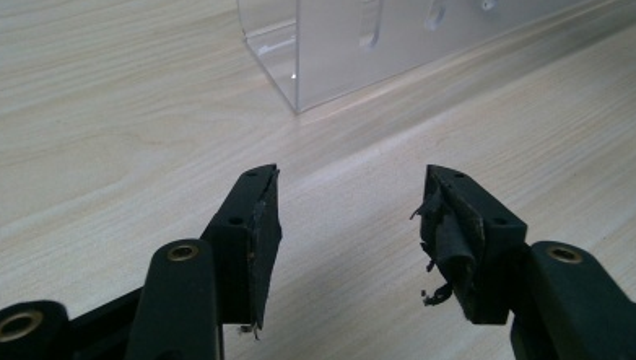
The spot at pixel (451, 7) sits 6.6 inches from the camera.
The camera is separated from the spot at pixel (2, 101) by 6.8 inches.
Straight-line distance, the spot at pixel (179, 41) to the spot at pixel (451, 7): 5.8 inches.
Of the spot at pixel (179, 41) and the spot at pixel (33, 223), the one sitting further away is the spot at pixel (179, 41).
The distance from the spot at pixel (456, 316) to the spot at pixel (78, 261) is 5.6 inches.
